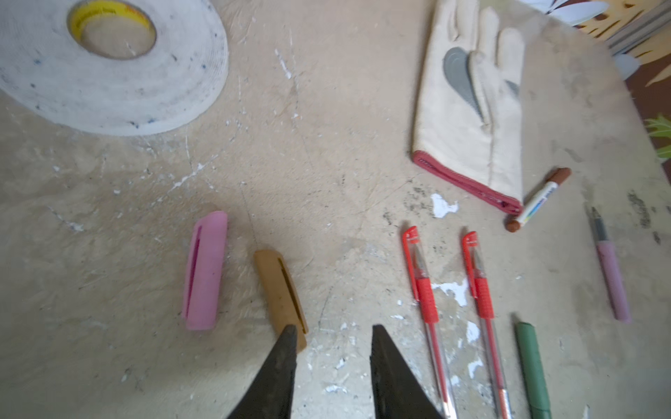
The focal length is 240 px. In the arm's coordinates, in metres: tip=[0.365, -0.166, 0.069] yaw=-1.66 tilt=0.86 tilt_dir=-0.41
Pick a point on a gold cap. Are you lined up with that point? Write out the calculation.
Gold cap: pixel (280, 293)
Where the gripper would land if lowered straight down: (302, 327)
Gap right in the picture ≈ -0.016 m
Gap up in the picture ≈ 0.018 m
Picture right, in the arm's axes = (cos(yaw), sin(yaw)) = (cos(-1.66), sin(-1.66)) = (-0.089, -0.996)
Picture up, in the arm's axes = (-sin(yaw), cos(yaw)) = (0.996, -0.089)
Move = gap right × picture right + gap up × picture up = -0.016 × (-0.089, -0.996) + 0.018 × (0.996, -0.089) = (0.019, 0.014) m
New position = tip + move = (0.365, -0.166) + (0.019, 0.014) = (0.384, -0.152) m
Distance to move = √(0.019² + 0.014²) = 0.024 m
Lined up (within 0.02 m)? 0.024 ≥ 0.02, so no
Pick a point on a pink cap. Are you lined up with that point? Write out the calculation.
Pink cap: pixel (205, 270)
Where the gripper would land if lowered straight down: (302, 327)
Gap right in the picture ≈ -0.055 m
Gap up in the picture ≈ 0.029 m
Picture right, in the arm's axes = (cos(yaw), sin(yaw)) = (cos(-1.66), sin(-1.66)) = (-0.089, -0.996)
Picture up, in the arm's axes = (-sin(yaw), cos(yaw)) = (0.996, -0.089)
Move = gap right × picture right + gap up × picture up = -0.055 × (-0.089, -0.996) + 0.029 × (0.996, -0.089) = (0.034, 0.052) m
New position = tip + move = (0.365, -0.166) + (0.034, 0.052) = (0.399, -0.114) m
Distance to move = √(0.034² + 0.052²) = 0.062 m
Lined up (within 0.02 m)? 0.062 ≥ 0.02, so no
